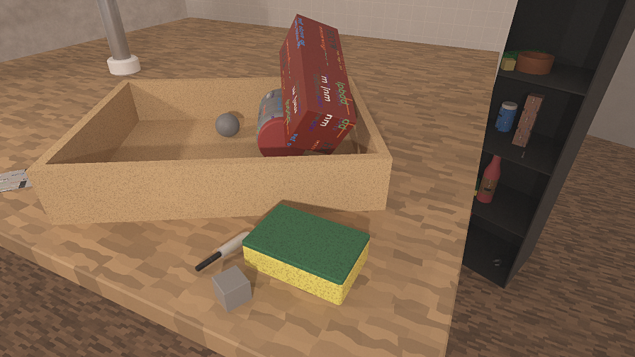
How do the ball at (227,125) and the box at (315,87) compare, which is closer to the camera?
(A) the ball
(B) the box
B

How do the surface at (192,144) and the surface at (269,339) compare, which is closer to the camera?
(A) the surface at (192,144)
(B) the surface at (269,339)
B

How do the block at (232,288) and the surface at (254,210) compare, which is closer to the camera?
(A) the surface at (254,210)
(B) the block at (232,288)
B

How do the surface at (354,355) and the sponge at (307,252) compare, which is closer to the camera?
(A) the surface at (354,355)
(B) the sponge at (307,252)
A

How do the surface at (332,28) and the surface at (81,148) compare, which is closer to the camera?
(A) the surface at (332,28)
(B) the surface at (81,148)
B

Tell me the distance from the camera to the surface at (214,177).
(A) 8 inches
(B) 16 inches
B

